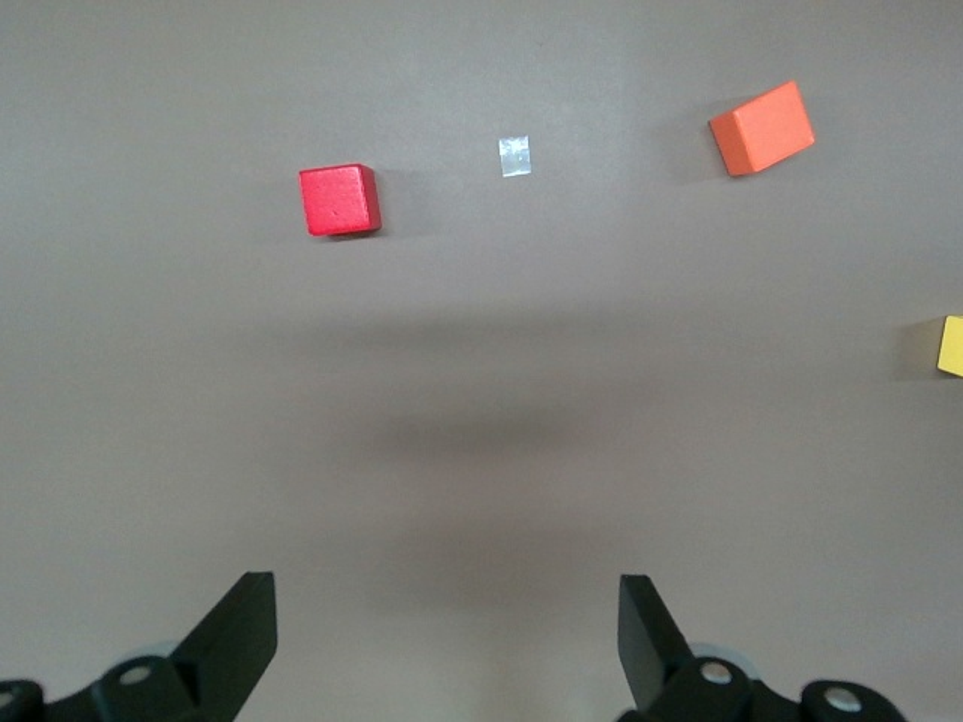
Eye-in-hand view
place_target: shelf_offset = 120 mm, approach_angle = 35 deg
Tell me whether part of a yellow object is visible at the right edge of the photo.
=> Yes, it is.
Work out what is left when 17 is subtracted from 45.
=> 28
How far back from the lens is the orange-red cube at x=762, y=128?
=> 0.437 metres.
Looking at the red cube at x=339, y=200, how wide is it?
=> 0.058 metres.
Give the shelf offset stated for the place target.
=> The shelf offset is 120 mm.
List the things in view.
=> Red block, orange block, partial yellow block, small shiny square, black gripper fingers, grey surface
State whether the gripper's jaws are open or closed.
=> The gripper's jaws are open.
